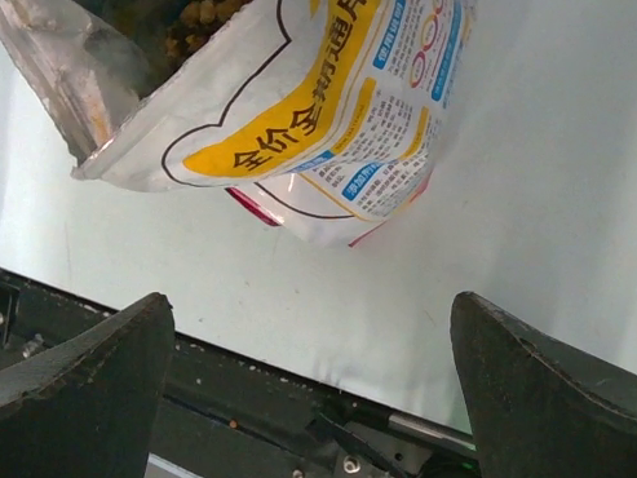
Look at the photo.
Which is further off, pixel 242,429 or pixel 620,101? pixel 242,429
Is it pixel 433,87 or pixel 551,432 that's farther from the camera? pixel 433,87
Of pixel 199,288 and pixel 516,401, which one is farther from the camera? pixel 199,288
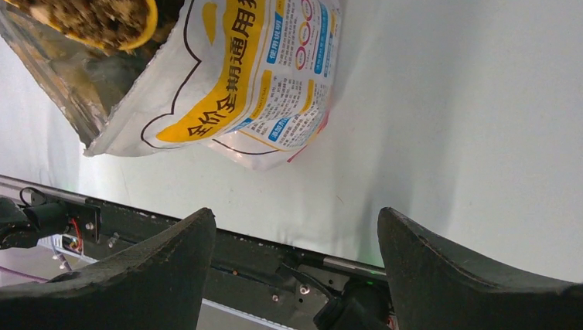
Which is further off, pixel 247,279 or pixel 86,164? pixel 86,164
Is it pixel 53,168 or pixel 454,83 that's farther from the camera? pixel 53,168
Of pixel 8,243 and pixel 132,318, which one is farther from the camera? pixel 8,243
